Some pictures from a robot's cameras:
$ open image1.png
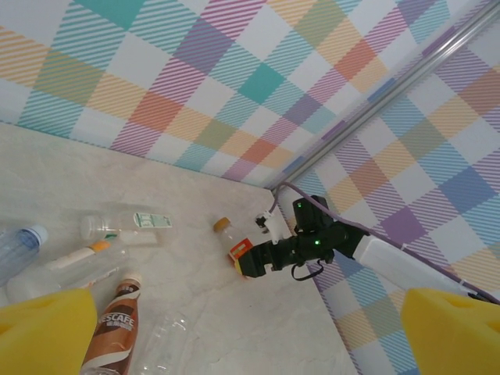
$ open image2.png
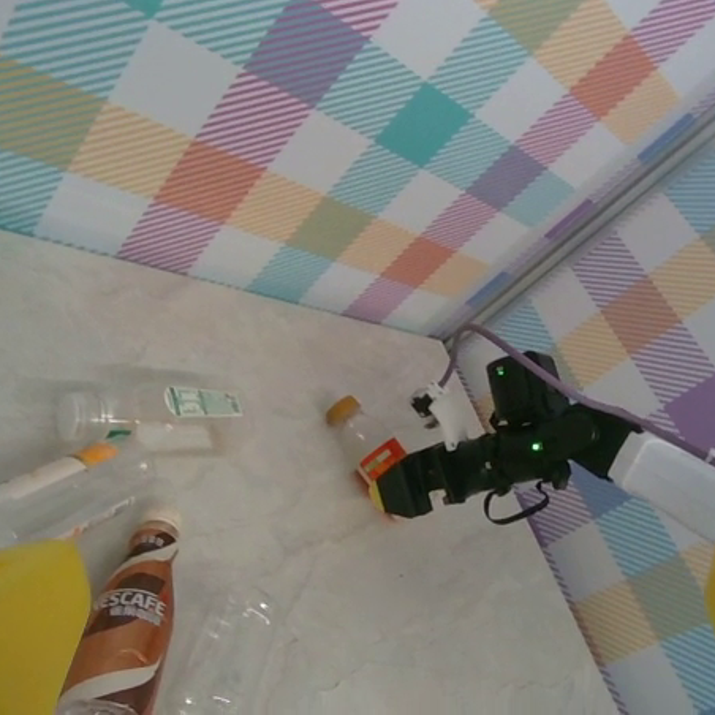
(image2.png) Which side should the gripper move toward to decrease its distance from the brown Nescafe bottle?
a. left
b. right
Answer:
a
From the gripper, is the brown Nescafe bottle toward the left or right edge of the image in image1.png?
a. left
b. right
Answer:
a
